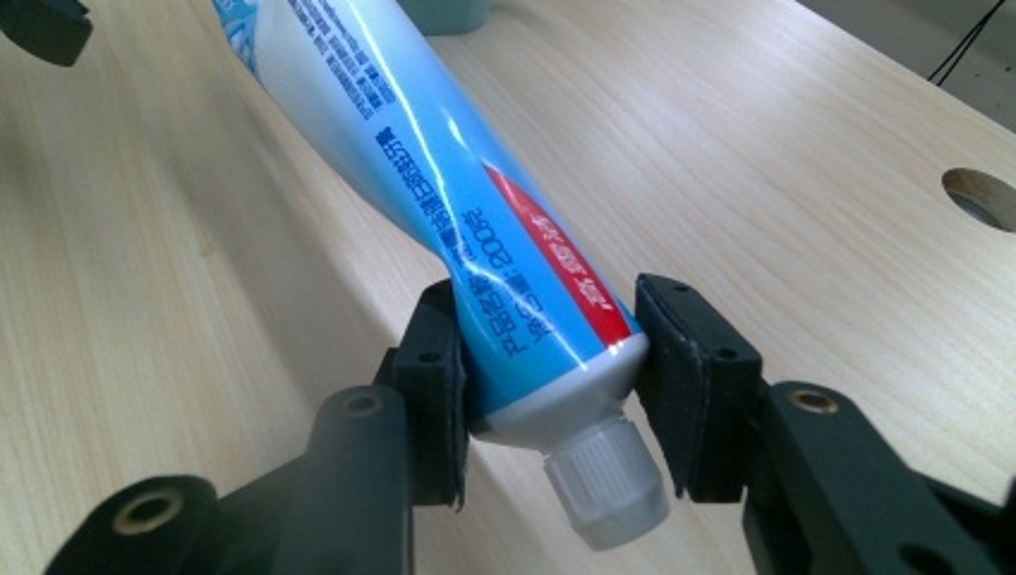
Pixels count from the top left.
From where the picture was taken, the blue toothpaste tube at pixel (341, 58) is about 3.7 inches away.
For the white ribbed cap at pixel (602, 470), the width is 0.6 inches.
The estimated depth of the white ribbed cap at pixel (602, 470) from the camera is 3.3 inches.
